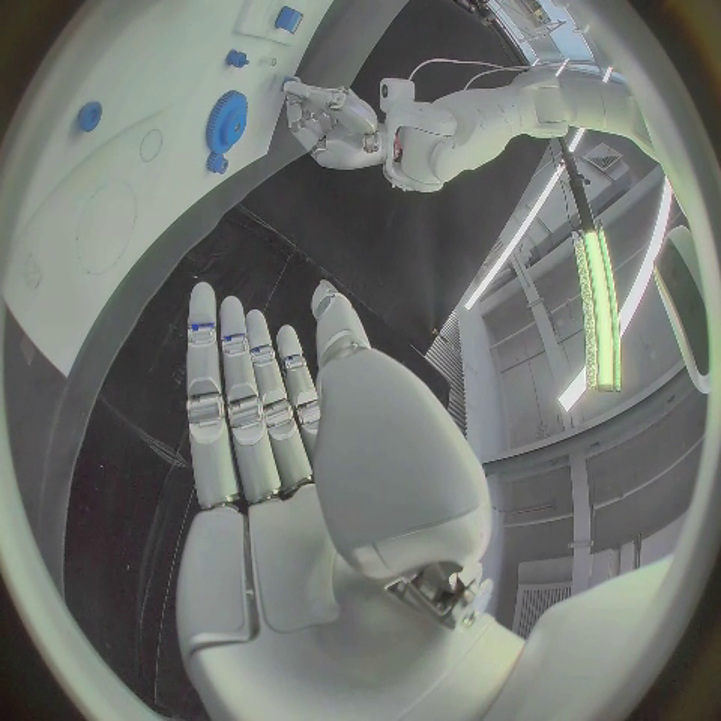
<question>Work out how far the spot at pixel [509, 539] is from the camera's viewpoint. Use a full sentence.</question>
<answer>The spot at pixel [509, 539] lies at roughly 140.7 cm from the camera.</answer>
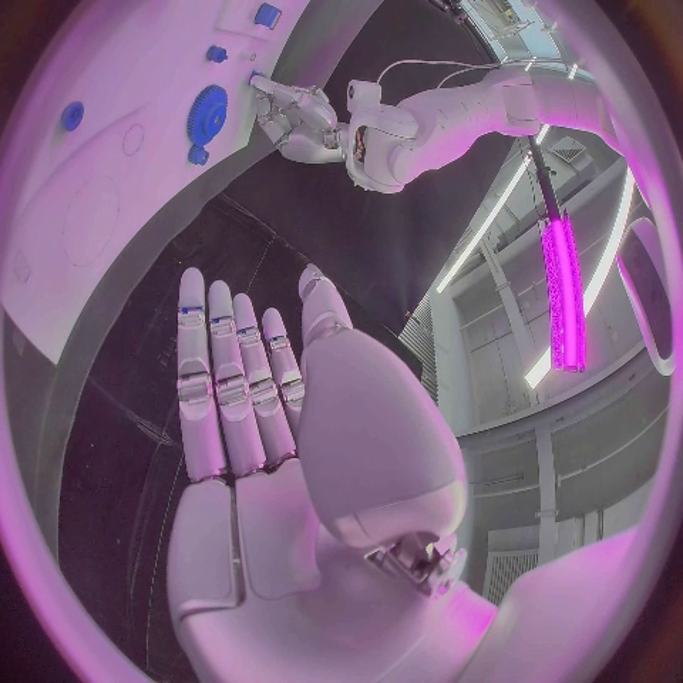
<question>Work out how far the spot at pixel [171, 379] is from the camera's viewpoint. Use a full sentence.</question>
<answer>The spot at pixel [171, 379] lies at roughly 51.4 cm from the camera.</answer>
